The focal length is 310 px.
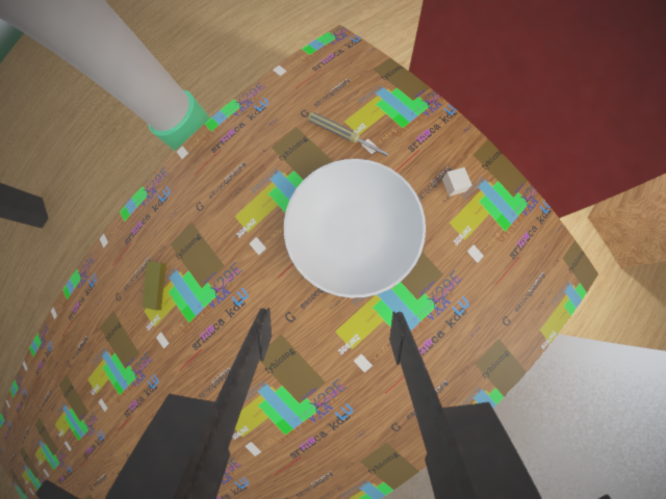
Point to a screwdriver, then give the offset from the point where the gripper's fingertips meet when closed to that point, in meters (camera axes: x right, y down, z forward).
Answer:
(340,130), offset (0.011, -0.194, 0.258)

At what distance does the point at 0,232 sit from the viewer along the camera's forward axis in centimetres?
118.4

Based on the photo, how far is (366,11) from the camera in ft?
3.790

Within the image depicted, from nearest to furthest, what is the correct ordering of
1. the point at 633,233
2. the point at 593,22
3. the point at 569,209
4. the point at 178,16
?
1. the point at 593,22
2. the point at 569,209
3. the point at 633,233
4. the point at 178,16

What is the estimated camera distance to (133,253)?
408mm

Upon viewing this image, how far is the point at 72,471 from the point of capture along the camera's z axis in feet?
1.187

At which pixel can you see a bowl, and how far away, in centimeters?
(354, 228), 38.5 centimeters

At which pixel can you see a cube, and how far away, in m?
(456,181), 0.362 m

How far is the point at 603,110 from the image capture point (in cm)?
37.6

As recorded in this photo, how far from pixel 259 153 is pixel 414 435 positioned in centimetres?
44.1

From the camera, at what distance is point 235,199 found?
0.406 meters

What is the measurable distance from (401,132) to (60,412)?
2.640 ft

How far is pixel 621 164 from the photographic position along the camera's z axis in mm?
410

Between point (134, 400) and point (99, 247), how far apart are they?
0.258m

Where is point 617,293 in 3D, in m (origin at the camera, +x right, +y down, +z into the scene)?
(1.208, 0.188, 0.903)

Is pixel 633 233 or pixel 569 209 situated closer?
pixel 569 209

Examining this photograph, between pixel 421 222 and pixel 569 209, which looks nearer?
pixel 421 222

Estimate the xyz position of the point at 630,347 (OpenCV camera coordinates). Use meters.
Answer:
(0.557, 0.184, 0.364)

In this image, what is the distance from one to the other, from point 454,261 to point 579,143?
1.501 feet

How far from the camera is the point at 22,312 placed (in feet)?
3.571

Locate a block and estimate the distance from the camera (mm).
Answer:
(154, 285), 384 mm
